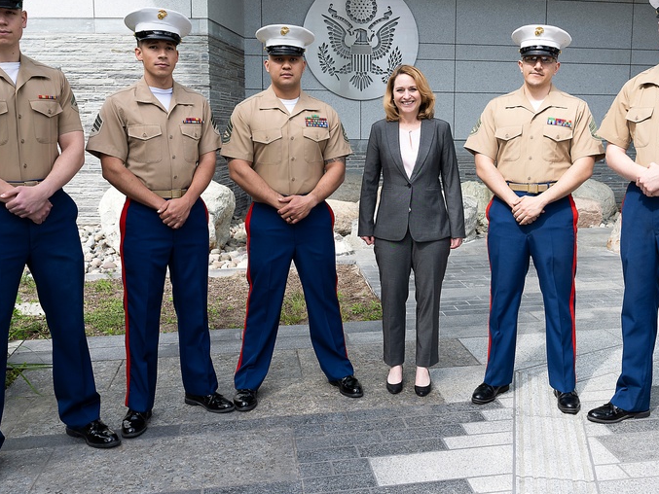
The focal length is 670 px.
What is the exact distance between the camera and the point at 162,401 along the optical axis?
12.6 feet

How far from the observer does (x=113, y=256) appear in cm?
816

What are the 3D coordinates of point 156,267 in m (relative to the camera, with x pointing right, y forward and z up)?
(-0.89, 3.48, -0.11)

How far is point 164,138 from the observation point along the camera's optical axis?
3.45 metres

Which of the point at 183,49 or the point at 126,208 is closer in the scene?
the point at 126,208

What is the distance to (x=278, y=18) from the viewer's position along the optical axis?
434 inches

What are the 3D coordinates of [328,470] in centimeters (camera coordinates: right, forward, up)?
(0, 299, -98)

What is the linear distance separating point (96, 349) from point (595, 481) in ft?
11.0

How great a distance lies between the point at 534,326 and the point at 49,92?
372 centimetres

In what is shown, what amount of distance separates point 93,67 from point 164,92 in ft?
21.0

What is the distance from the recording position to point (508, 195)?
353cm

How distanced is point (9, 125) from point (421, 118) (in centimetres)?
210

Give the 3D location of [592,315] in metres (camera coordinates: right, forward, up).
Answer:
(2.13, 5.40, -0.56)

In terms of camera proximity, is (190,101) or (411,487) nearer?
(411,487)

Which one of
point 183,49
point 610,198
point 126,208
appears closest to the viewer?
point 126,208

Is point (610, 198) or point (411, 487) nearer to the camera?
point (411, 487)

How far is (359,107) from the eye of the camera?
11.4 meters

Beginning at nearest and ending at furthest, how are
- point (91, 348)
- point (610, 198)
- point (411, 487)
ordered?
point (411, 487), point (91, 348), point (610, 198)

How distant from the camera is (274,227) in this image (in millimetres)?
3700

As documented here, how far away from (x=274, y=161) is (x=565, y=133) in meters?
1.56

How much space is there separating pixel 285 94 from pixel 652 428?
2.59 meters

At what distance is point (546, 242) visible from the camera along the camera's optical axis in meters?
3.52

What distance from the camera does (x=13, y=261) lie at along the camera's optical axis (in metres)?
3.02
